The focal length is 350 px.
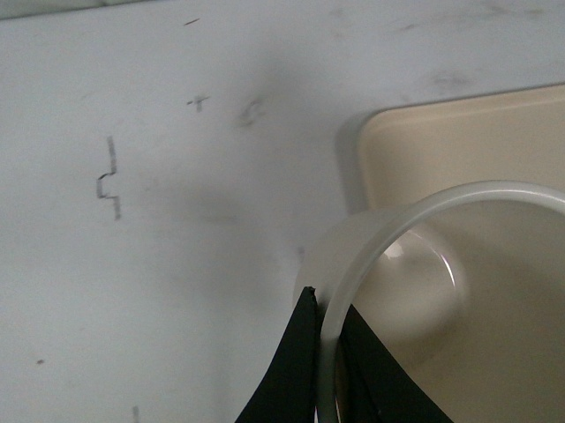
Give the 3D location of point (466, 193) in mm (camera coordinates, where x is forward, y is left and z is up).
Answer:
(81, -43, 5)

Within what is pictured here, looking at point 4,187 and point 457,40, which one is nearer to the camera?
point 4,187

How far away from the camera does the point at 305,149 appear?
0.283m

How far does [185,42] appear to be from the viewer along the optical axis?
1.009 feet

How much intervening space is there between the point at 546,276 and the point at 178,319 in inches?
8.64

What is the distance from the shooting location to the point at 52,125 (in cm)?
29.1

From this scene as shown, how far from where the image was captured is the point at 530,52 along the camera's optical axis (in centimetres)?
30.1

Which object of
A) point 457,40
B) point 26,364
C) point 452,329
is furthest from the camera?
point 457,40

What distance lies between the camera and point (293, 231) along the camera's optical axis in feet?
0.878

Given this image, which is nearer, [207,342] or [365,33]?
[207,342]

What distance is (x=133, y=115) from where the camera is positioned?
0.957 feet

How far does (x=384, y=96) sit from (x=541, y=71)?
13.6 centimetres

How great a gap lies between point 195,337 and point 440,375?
16.5 cm

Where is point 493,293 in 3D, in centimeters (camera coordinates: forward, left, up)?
(14.6, -8.8, -3.2)

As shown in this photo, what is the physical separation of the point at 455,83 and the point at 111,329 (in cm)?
33.4

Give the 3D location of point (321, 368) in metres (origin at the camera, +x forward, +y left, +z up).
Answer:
(0.080, -0.009, -0.035)

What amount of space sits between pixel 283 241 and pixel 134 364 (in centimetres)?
13.7

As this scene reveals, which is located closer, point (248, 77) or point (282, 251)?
point (282, 251)

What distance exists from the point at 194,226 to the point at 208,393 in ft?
0.390

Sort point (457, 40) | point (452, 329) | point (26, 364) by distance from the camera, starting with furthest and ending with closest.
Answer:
point (457, 40) > point (26, 364) > point (452, 329)

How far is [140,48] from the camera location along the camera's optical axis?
307mm

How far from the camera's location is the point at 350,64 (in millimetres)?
300

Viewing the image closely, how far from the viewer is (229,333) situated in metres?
0.251
